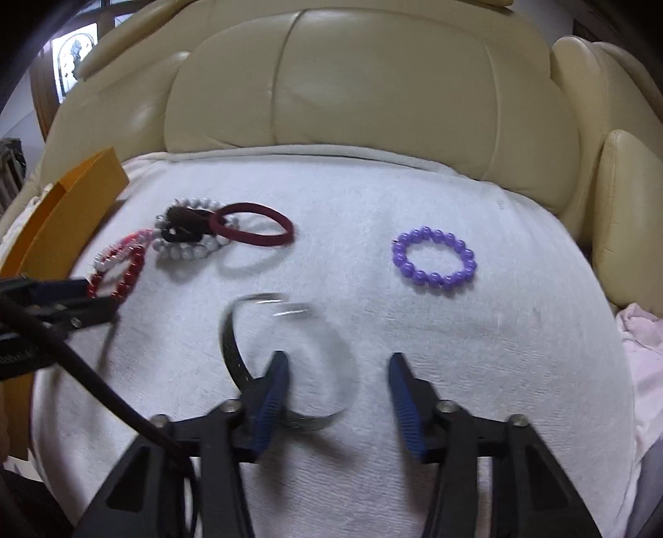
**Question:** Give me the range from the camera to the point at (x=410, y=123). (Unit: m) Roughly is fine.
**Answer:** approx. 0.24 m

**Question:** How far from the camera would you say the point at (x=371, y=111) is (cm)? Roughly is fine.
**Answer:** approx. 23 cm

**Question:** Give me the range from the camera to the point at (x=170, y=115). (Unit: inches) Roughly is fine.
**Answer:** approx. 11 in

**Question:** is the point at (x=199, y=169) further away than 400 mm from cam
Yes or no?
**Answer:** no

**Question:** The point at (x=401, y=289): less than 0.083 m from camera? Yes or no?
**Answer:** no

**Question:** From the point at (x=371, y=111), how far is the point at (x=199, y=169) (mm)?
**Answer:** approx. 214 mm

